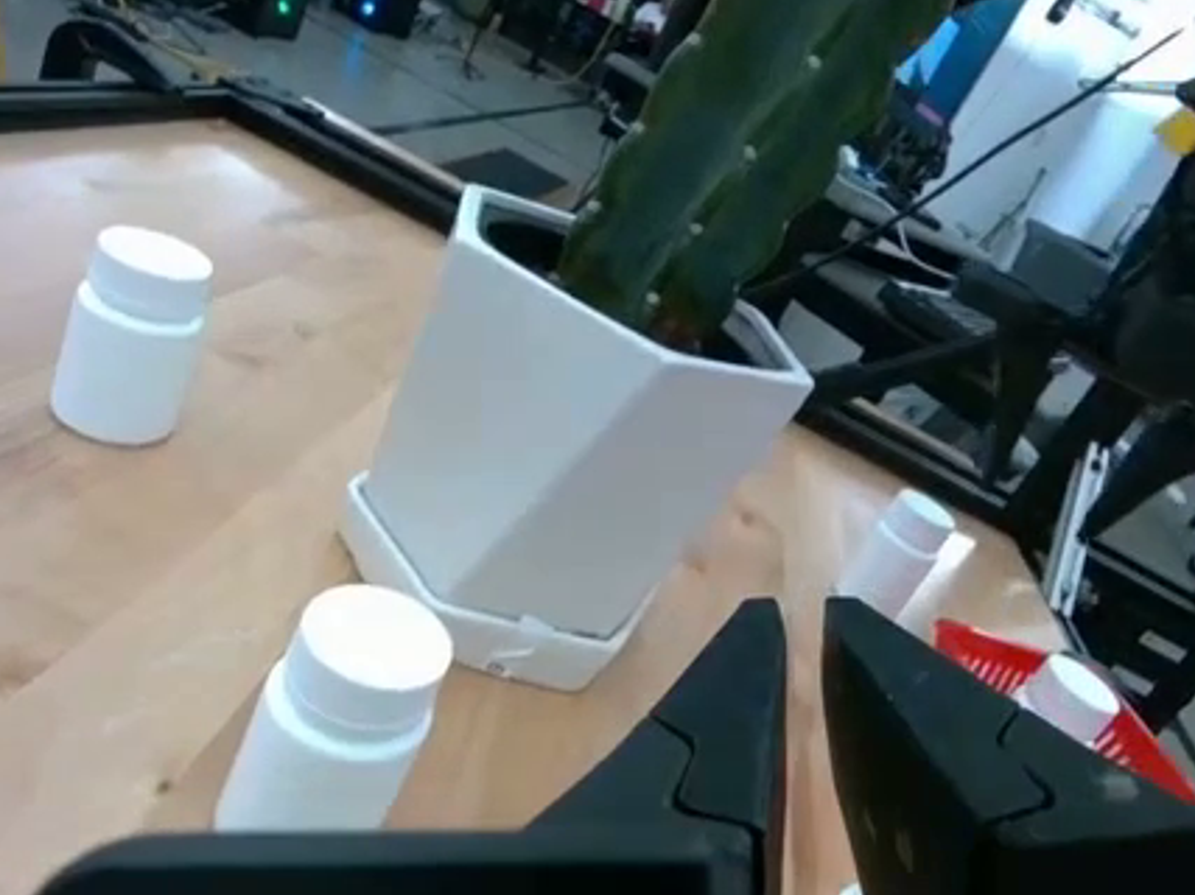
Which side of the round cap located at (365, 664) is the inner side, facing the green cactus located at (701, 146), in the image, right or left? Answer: right
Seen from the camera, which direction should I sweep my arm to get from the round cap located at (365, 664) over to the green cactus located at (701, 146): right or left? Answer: right
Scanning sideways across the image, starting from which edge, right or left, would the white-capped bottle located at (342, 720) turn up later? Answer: right
